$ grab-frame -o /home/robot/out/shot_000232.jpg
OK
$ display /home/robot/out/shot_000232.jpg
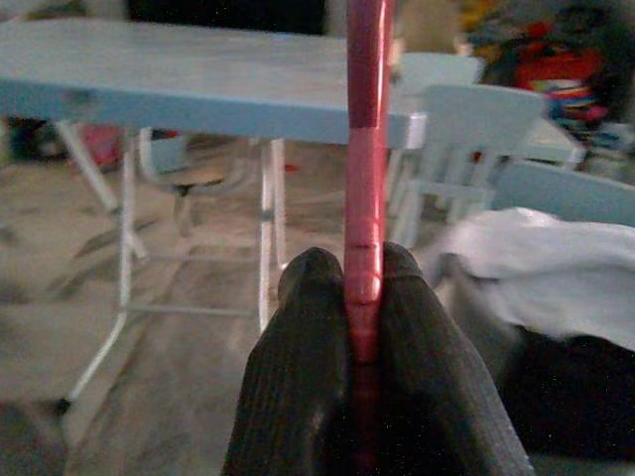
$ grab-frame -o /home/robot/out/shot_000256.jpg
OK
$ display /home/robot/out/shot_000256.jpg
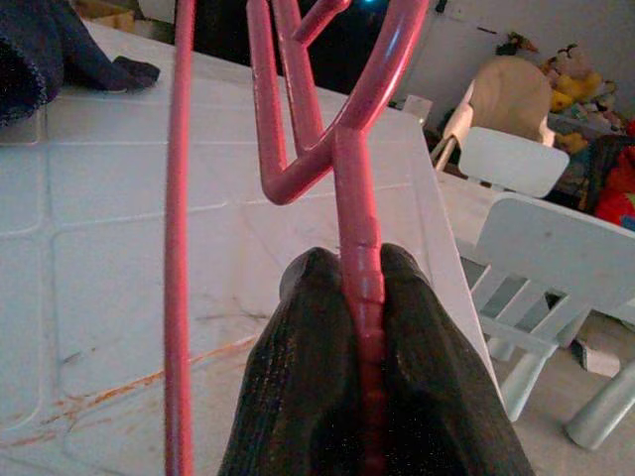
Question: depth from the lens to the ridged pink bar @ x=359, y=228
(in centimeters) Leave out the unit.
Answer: 7.5

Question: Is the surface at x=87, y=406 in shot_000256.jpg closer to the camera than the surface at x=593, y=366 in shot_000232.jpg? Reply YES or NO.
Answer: YES

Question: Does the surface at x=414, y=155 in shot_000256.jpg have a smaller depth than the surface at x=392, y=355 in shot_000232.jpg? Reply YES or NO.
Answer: NO

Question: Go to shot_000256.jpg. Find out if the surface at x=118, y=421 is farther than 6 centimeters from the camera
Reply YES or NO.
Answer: YES

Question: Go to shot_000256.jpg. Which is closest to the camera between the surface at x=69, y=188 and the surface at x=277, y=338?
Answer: surface at x=277, y=338

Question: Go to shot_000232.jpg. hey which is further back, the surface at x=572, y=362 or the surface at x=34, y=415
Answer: surface at x=34, y=415

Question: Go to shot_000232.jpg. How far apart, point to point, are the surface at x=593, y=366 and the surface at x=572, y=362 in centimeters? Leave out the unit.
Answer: 1.3

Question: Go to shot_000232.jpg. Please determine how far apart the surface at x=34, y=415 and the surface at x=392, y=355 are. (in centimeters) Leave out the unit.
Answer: 107.4

